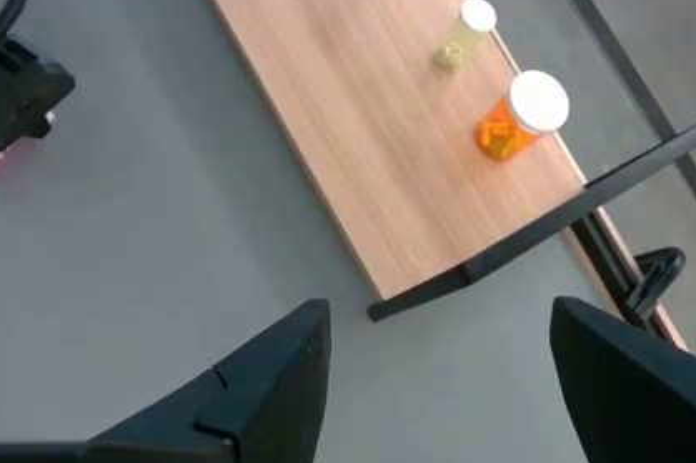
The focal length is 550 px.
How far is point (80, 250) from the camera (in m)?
0.364
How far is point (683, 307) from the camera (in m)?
1.480
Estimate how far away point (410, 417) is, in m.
0.397
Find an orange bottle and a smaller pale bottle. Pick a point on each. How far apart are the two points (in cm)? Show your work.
Orange bottle: at (526, 115), depth ≈ 36.3 cm
Smaller pale bottle: at (475, 24), depth ≈ 37.5 cm
Difference across the image ≈ 7.3 cm
Depth difference = 37.5 - 36.3 = 1.2 cm
Straight-line distance = √(difference across the image² + depth difference²) = √(7.3² + 1.2²) = 7.4 cm
